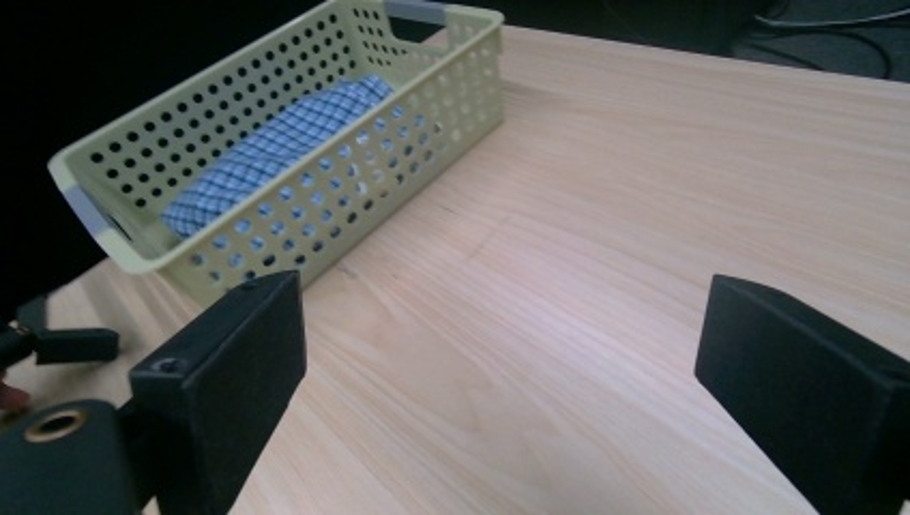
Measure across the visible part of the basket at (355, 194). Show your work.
Physical span: about 28.6 cm
Edge pixels: (112, 258), (501, 39)
Span in the image = sqrt((501 - 112)^2 + (258 - 39)^2) = 446 px
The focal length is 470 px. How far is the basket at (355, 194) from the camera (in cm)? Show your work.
Depth = focal length * physical span / span in the image = 470 * 28.6 / 446 = 30.1 cm
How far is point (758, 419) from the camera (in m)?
0.080
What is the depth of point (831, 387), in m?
0.065
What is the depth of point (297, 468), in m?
0.235
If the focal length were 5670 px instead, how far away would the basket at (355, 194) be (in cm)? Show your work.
Depth = focal length * physical span / span in the image = 5670 * 28.6 / 446 = 363.6 cm
